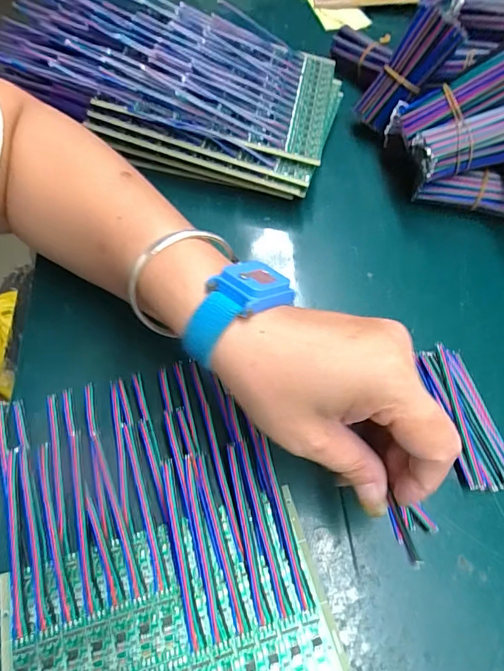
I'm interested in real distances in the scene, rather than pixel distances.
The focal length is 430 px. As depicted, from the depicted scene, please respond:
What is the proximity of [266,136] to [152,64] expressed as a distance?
11.4 cm

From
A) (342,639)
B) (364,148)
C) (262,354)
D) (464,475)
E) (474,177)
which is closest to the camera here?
(262,354)

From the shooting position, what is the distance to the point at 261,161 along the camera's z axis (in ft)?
1.222

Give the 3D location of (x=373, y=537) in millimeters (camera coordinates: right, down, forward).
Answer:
(72, 119, 243)

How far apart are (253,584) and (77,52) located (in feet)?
1.374

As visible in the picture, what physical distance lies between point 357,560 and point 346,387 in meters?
0.127

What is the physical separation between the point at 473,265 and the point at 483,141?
9.9 cm

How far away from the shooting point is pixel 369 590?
22.8 cm

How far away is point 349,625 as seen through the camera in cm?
21.8

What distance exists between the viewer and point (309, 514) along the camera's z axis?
250 mm

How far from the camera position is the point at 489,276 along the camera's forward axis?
1.193 feet

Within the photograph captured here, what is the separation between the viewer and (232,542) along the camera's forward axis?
237mm

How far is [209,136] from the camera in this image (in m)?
0.369

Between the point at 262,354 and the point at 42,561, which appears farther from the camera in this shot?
the point at 42,561

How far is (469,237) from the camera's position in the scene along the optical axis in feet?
1.281

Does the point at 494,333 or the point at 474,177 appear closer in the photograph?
the point at 494,333

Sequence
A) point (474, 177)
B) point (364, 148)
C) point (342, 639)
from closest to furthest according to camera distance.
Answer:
point (342, 639)
point (474, 177)
point (364, 148)

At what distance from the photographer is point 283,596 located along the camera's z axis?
223 millimetres

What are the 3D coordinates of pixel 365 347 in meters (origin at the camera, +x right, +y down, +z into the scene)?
(0.047, 0.005, 0.175)

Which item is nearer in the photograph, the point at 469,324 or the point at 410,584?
the point at 410,584

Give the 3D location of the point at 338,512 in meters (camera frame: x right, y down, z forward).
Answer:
(0.052, 0.108, 0.251)

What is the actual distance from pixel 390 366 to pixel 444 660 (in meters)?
0.168

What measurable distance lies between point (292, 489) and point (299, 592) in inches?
2.18
